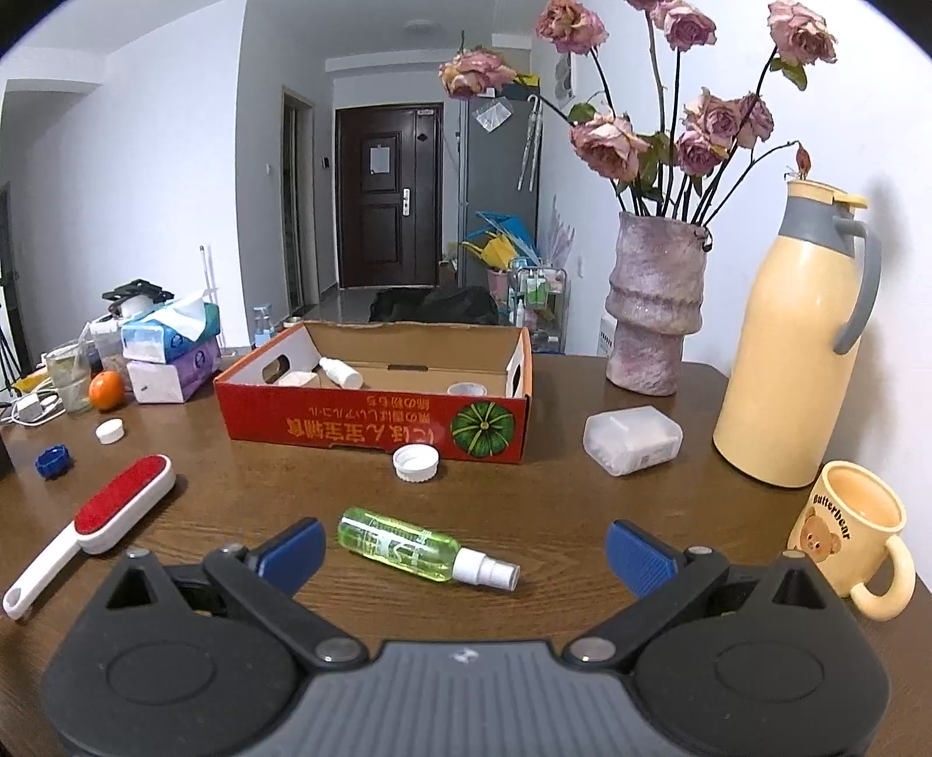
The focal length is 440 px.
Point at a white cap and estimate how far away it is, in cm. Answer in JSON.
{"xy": [415, 463], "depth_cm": 39.4}
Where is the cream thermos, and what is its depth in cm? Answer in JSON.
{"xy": [793, 350], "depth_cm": 33.0}
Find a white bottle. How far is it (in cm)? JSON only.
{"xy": [341, 373], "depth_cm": 55.4}
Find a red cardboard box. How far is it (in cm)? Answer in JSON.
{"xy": [373, 428], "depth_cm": 41.8}
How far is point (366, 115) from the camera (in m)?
3.813
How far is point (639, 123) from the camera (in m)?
1.051
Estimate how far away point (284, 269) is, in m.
3.289
